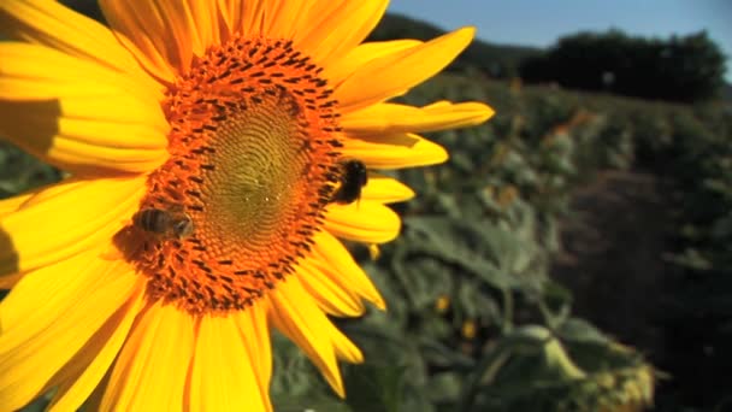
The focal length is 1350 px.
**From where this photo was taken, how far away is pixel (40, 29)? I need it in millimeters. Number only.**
283

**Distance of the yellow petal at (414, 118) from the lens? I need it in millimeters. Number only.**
317

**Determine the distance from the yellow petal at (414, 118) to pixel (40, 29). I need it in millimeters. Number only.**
88

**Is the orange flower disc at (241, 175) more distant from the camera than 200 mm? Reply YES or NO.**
YES

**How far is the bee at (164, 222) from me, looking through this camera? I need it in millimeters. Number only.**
297

